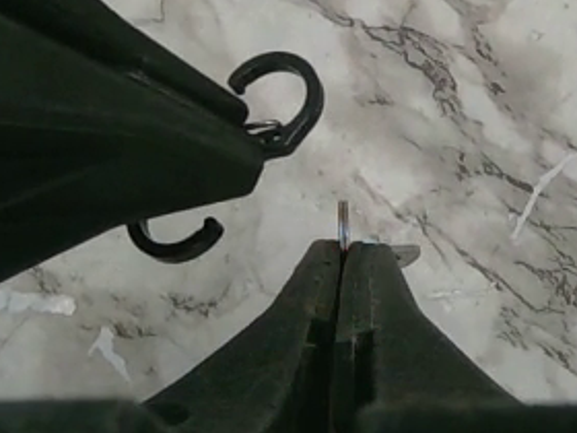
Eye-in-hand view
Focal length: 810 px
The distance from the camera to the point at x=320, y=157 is 9.9 in.
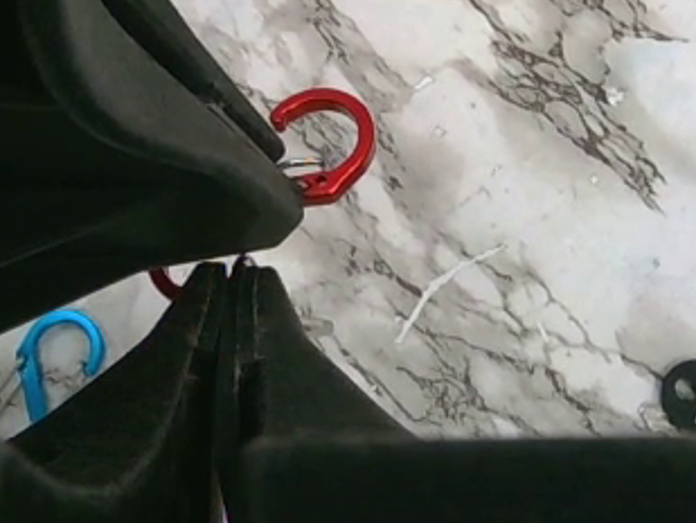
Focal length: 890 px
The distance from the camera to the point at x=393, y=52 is 11.0 in.
